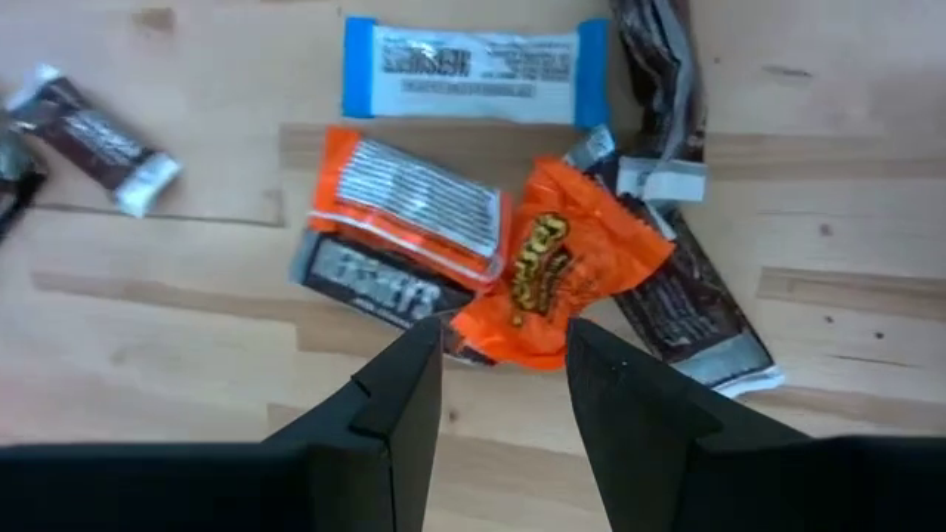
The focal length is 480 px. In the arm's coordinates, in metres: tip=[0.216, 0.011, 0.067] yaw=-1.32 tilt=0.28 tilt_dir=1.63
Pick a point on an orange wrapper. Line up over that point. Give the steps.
Orange wrapper: at (555, 274)
Where the gripper would land: (546, 275)
Error right in the image: about 0.002 m
Error up in the image: about 0.000 m
Image right, in the arm's axes = (cos(yaw), sin(yaw)) = (cos(-1.32), sin(-1.32)) = (0.248, -0.969)
Image up, in the arm's axes = (-sin(yaw), cos(yaw)) = (0.969, 0.248)
Move = error right * image right + error up * image up = 0.002 * (0.248, -0.969) + 0.000 * (0.969, 0.248) = (0.000, -0.002) m
Target = tip + move = (0.216, 0.011) + (0.000, -0.002) = (0.216, 0.009) m
Distance to move = sqrt(0.000^2 + (-0.002)^2) = 0.002 m
Lined up to begin with (within 0.02 m)? 0.002 < 0.02, so yes
